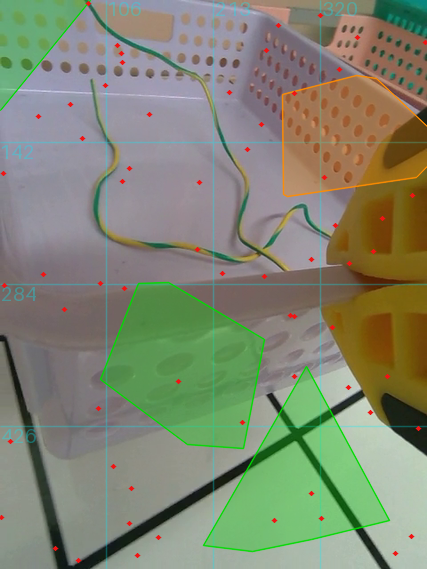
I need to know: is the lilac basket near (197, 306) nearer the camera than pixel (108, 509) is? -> yep
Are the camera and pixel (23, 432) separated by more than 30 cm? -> nope
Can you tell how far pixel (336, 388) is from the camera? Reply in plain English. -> Looking through the camera, pixel (336, 388) is about 17.6 cm away.
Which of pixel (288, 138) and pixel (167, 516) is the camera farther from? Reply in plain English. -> Of the pair pixel (288, 138) and pixel (167, 516), the one farther out is pixel (288, 138).
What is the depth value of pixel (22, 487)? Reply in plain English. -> From the lens, pixel (22, 487) is about 12.6 cm away.
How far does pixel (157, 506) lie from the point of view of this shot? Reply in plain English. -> The depth of pixel (157, 506) is 13.0 cm.
